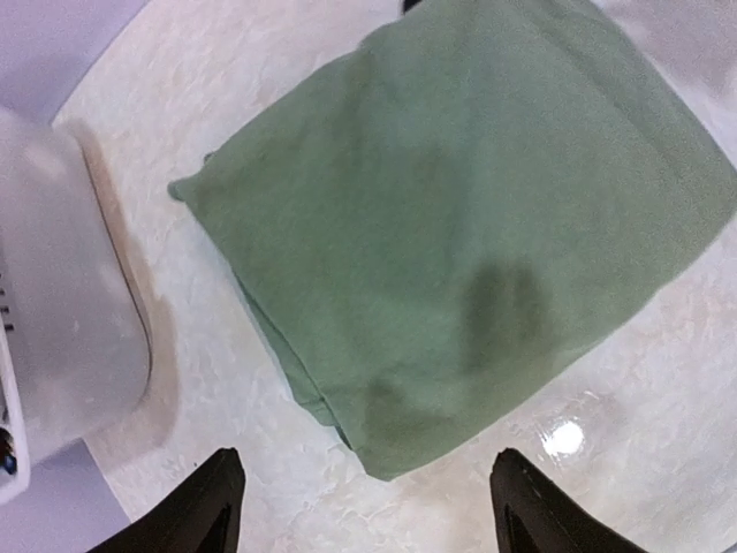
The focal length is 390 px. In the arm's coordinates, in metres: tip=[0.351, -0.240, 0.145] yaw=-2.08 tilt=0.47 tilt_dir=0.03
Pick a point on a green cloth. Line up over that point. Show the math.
Green cloth: at (446, 216)
Spot straight below the gripper: (422, 362)
Gap right in the picture ≈ 0.011 m
Gap up in the picture ≈ 0.078 m
Picture right, in the arm's axes = (cos(yaw), sin(yaw)) = (cos(-2.08), sin(-2.08)) = (-0.487, -0.873)
Picture up, in the arm's axes = (-sin(yaw), cos(yaw)) = (0.873, -0.487)
Move = gap right × picture right + gap up × picture up = 0.011 × (-0.487, -0.873) + 0.078 × (0.873, -0.487) = (0.063, -0.048) m
New position = tip + move = (0.351, -0.240) + (0.063, -0.048) = (0.414, -0.288) m
Distance to move = √(0.063² + (-0.048)²) = 0.079 m
Lined up already (within 0.02 m)? 0.079 ≥ 0.02, so no
